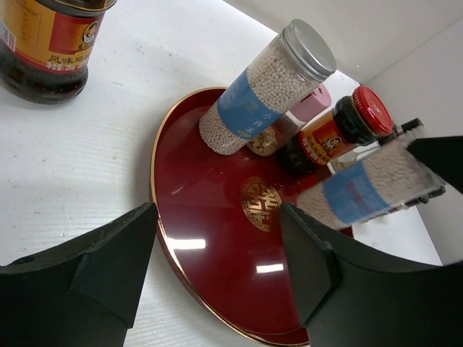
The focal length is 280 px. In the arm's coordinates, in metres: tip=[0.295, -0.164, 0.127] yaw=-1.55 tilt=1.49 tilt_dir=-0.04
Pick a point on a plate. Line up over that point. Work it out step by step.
Plate: pixel (219, 202)
Going straight down, the gripper lands at: (136, 261)
Gap right in the image: about 0.078 m
Gap up in the image: about 0.077 m
Image right, in the arm's axes = (cos(yaw), sin(yaw)) = (cos(-1.55), sin(-1.55)) = (0.021, -1.000)
Image up, in the arm's axes = (-sin(yaw), cos(yaw)) = (1.000, 0.021)
Move = gap right * image right + gap up * image up = 0.078 * (0.021, -1.000) + 0.077 * (1.000, 0.021) = (0.079, -0.076) m
Goal = tip + move = (0.295, -0.164) + (0.079, -0.076) = (0.374, -0.240) m
Length of the move = sqrt(0.079^2 + (-0.076)^2) = 0.110 m
Already lined up (within 0.02 m)? 0.110 >= 0.02, so no
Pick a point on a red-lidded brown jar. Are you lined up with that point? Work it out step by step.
Red-lidded brown jar: pixel (47, 35)
Going straight down, the gripper lands at: (136, 261)
Gap right in the image: about -0.109 m
Gap up in the image: about 0.107 m
Image right, in the arm's axes = (cos(yaw), sin(yaw)) = (cos(-1.55), sin(-1.55)) = (0.021, -1.000)
Image up, in the arm's axes = (-sin(yaw), cos(yaw)) = (1.000, 0.021)
Move = gap right * image right + gap up * image up = -0.109 * (0.021, -1.000) + 0.107 * (1.000, 0.021) = (0.105, 0.111) m
Goal = tip + move = (0.295, -0.164) + (0.105, 0.111) = (0.400, -0.053) m
Length of the move = sqrt(0.105^2 + 0.111^2) = 0.153 m
Lined up (within 0.02 m)? 0.153 >= 0.02, so no
